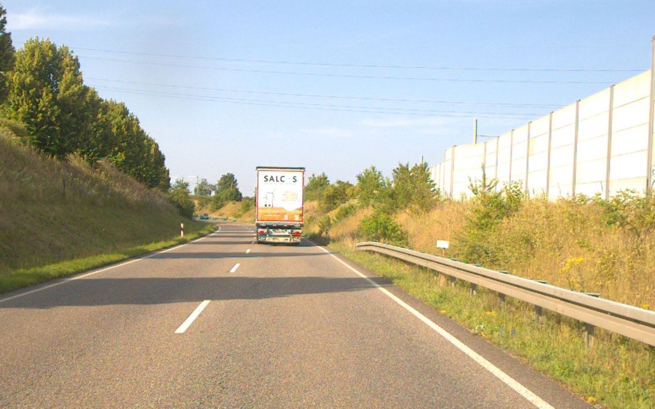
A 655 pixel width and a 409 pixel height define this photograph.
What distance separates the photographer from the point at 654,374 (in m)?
7.66

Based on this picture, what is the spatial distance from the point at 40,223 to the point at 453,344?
25.0 m

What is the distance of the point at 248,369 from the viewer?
799cm

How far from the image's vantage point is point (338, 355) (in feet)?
29.5

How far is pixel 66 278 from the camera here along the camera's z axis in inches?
748

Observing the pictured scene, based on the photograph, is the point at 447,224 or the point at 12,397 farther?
the point at 447,224

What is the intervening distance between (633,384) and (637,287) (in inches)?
300

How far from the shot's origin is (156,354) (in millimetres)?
8759

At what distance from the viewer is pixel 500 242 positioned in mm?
24451

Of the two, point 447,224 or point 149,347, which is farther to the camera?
point 447,224

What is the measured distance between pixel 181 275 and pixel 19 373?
42.0 feet

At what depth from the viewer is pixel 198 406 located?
6.42m

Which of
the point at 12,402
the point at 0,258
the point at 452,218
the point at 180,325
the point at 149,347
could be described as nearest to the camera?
the point at 12,402

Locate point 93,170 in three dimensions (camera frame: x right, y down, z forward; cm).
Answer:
(-1848, -256, 6318)

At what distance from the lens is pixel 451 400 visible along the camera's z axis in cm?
689

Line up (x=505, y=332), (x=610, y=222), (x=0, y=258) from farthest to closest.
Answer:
(x=0, y=258) → (x=610, y=222) → (x=505, y=332)

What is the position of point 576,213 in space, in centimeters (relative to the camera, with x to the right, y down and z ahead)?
(672, 25, 2196)

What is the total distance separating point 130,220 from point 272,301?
130ft

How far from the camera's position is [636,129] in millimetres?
33082

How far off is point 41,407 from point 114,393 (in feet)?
2.26

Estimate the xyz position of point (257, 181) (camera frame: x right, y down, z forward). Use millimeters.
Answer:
(-3638, -1149, 42060)

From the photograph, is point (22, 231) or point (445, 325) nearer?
point (445, 325)

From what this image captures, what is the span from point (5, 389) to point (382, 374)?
349cm
